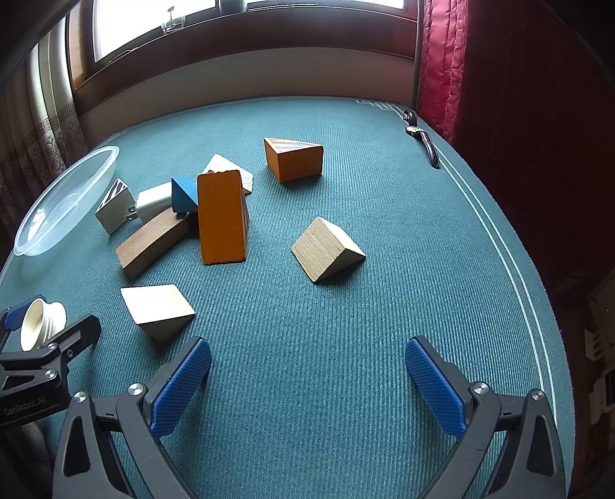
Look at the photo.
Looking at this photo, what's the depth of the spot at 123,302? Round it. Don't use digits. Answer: twelve centimetres
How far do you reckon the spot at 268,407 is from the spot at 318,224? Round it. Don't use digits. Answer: ten centimetres
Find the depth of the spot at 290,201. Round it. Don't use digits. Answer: eighteen centimetres
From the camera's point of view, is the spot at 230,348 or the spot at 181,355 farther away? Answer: the spot at 230,348
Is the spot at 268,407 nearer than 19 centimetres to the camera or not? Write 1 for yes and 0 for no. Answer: 1
